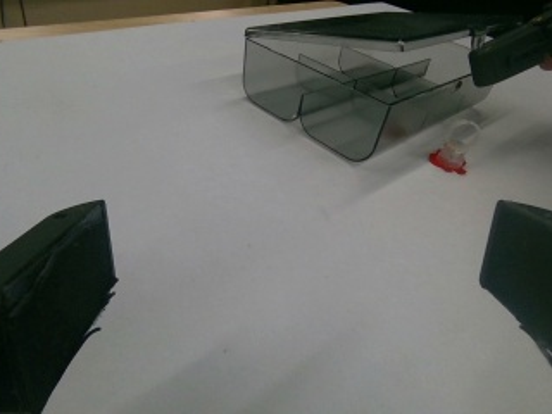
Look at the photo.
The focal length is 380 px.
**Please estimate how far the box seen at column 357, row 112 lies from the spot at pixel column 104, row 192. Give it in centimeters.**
15.0 centimeters.

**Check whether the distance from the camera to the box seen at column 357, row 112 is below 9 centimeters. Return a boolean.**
False

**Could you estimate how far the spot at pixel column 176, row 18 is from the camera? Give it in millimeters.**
503 millimeters.

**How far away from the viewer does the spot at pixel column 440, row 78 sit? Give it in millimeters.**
356 millimeters.

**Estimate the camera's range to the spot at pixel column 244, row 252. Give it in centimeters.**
17.2 centimeters.

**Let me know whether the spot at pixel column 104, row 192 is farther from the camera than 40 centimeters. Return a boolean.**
False

